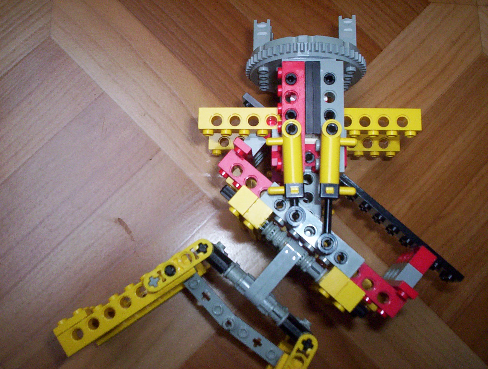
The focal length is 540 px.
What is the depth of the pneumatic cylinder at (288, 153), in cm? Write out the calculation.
Edge pixels: (286, 120), (289, 197)
Real span ≈ 3.1 cm
Span in the image = sqrt((289 - 286)^2 + (197 - 120)^2) = 77 px
Distance = focal length * real span / span in the image = 540 * 3.1 / 77 = 21.7 cm
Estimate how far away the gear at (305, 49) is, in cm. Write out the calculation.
Edge pixels: (245, 66), (365, 60)
Real span ≈ 5.7 cm
Span in the image = sqrt((365 - 245)^2 + (66 - 60)^2) = 120 px
Distance = focal length * real span / span in the image = 540 * 5.7 / 120 = 25.6 cm
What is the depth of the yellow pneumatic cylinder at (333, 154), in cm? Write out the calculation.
Edge pixels: (334, 119), (331, 198)
Real span ≈ 3.2 cm
Span in the image = sqrt((334 - 331)^2 + (198 - 119)^2) = 79 px
Distance = focal length * real span / span in the image = 540 * 3.2 / 79 = 21.9 cm
